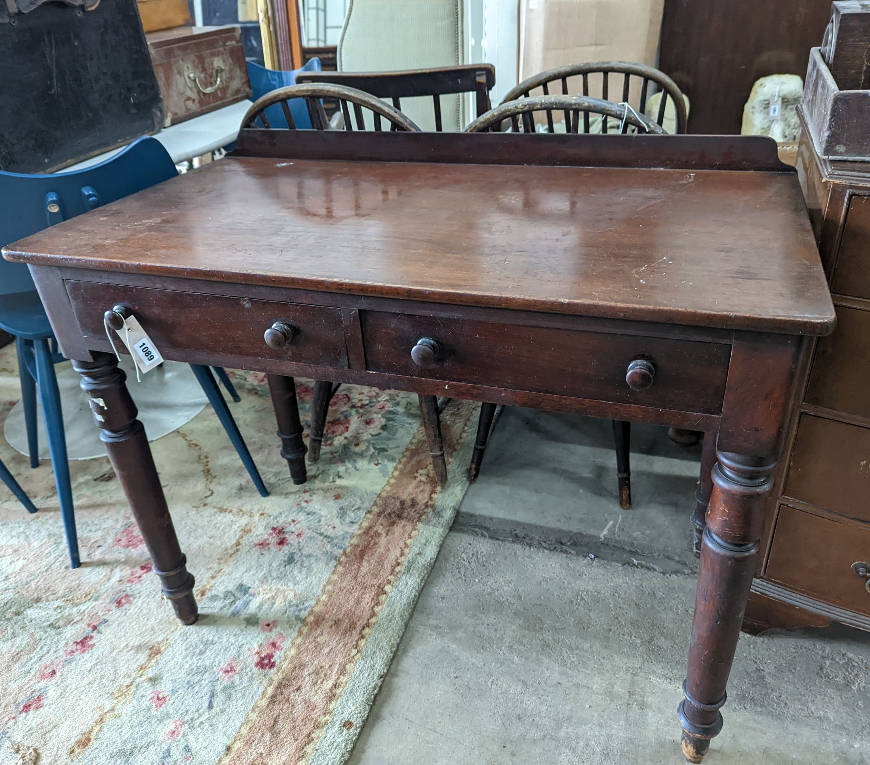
**Question:** Could you tell me the width of the white auction tag seen at (139,344)? I need it in centimetres.
**Answer:** 4 cm

**Question:** Could you tell me the width of the victorian mahogany side table seen at (467,306)? I need it in centimetres.
**Answer:** 117 cm

**Question:** ok so the victorian mahogany side table seen at (467,306) and the chair hoop seen at (564,106), which one is further away from the camera in this shot
**Answer:** the chair hoop

**Question:** Guess the length of the chair hoop seen at (564,106). I need it in centimetres.
**Answer:** 36 cm

**Question:** Determine the length of the white auction tag seen at (139,344). I need it in centimetres.
**Answer:** 9 cm

